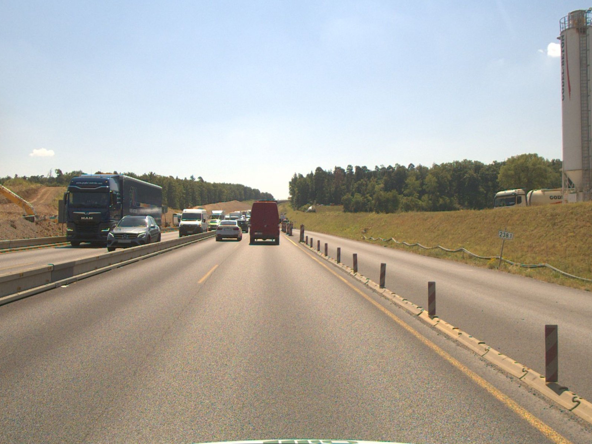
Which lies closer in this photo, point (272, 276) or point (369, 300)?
point (369, 300)

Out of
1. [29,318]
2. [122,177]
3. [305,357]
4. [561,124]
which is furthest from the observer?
[561,124]

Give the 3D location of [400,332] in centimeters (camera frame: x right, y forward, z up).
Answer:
(144, 831, -146)

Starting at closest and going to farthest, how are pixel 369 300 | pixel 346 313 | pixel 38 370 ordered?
pixel 38 370
pixel 346 313
pixel 369 300

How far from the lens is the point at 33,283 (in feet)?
38.9

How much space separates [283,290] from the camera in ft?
43.8

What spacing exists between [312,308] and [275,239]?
28.8 metres

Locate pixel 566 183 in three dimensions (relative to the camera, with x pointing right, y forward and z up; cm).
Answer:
(2485, 5564, 341)

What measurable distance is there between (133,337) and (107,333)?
0.39 meters

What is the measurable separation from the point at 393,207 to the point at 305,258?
4360 cm

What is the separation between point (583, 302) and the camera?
12.0 metres

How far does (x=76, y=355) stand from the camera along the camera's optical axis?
672 cm

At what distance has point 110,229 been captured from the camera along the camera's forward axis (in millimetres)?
33235

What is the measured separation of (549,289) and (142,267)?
11.7 metres

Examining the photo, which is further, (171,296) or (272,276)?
(272,276)

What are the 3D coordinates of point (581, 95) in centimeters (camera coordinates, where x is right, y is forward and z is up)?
(2517, 5347, 1066)

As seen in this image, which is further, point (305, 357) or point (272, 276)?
point (272, 276)

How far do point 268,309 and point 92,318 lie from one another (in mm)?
2933

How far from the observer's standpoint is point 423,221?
50.5 m

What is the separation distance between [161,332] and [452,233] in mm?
33366

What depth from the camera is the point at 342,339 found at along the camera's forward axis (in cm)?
780

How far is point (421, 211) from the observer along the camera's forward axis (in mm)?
61712

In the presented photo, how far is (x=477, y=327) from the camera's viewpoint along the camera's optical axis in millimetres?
8860
